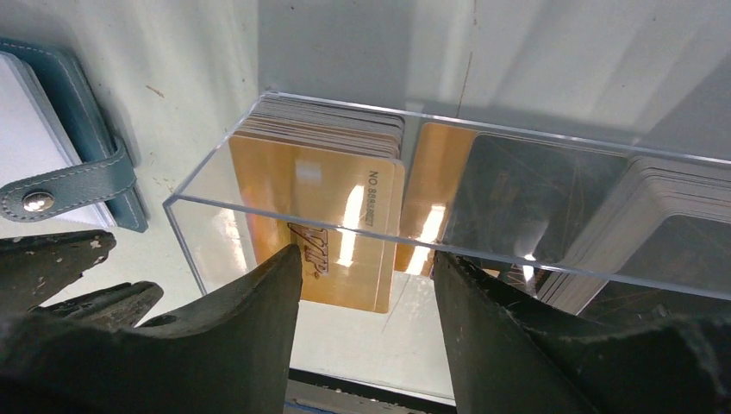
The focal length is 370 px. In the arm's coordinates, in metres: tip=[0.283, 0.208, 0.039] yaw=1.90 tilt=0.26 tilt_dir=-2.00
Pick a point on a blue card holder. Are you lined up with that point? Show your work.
Blue card holder: at (97, 181)
Going straight down, the gripper lands at: (367, 251)
Gap right in the picture ≈ -0.118 m
Gap up in the picture ≈ 0.017 m
Picture right, in the arm's axes = (cos(yaw), sin(yaw)) = (cos(1.90), sin(1.90)) = (-0.323, 0.946)
Picture up, in the arm's axes = (-sin(yaw), cos(yaw)) = (-0.946, -0.323)
Move = gap right × picture right + gap up × picture up = -0.118 × (-0.323, 0.946) + 0.017 × (-0.946, -0.323) = (0.022, -0.117) m
New position = tip + move = (0.283, 0.208) + (0.022, -0.117) = (0.305, 0.091) m
Distance to move = √(0.022² + (-0.117)²) = 0.119 m
Lined up (within 0.02 m)? 0.119 ≥ 0.02, so no
